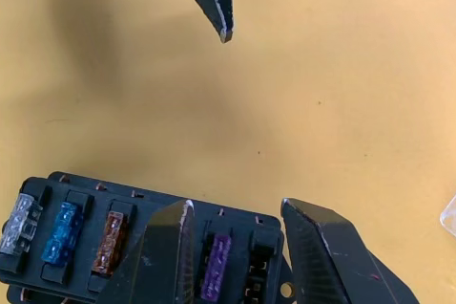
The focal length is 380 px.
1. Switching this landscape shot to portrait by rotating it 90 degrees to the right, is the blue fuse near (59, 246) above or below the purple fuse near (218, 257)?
Above.
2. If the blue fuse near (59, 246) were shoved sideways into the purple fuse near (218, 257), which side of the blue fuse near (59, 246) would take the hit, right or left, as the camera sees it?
Right.
